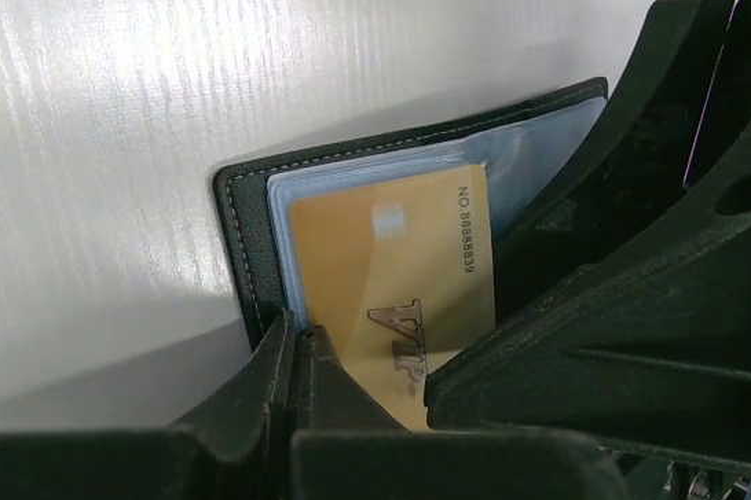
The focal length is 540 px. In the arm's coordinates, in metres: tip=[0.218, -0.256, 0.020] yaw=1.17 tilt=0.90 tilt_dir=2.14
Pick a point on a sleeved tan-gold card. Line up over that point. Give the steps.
Sleeved tan-gold card: at (395, 253)
Spot straight below the gripper: (291, 331)
Gap right in the image ≈ 0.024 m
Gap up in the image ≈ 0.023 m
Image right, in the arm's axes = (cos(yaw), sin(yaw)) = (cos(1.17), sin(1.17)) = (0.390, 0.921)
Image up, in the arm's axes = (-sin(yaw), cos(yaw)) = (-0.921, 0.390)
Move = gap right * image right + gap up * image up = 0.024 * (0.390, 0.921) + 0.023 * (-0.921, 0.390) = (-0.012, 0.031) m
Goal = tip + move = (0.218, -0.256) + (-0.012, 0.031) = (0.206, -0.225) m
Distance to move = sqrt((-0.012)^2 + 0.031^2) = 0.033 m
Lined up before moving (within 0.02 m)? 0.033 >= 0.02, so no
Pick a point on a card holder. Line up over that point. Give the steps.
Card holder: at (241, 182)
Spot straight below the gripper: (291, 331)
Gap right in the image ≈ -0.016 m
Gap up in the image ≈ 0.043 m
Image right, in the arm's axes = (cos(yaw), sin(yaw)) = (cos(1.17), sin(1.17)) = (0.390, 0.921)
Image up, in the arm's axes = (-sin(yaw), cos(yaw)) = (-0.921, 0.390)
Move = gap right * image right + gap up * image up = -0.016 * (0.390, 0.921) + 0.043 * (-0.921, 0.390) = (-0.046, 0.002) m
Goal = tip + move = (0.218, -0.256) + (-0.046, 0.002) = (0.172, -0.254) m
Distance to move = sqrt((-0.046)^2 + 0.002^2) = 0.046 m
Lined up before moving (within 0.02 m)? 0.046 >= 0.02, so no
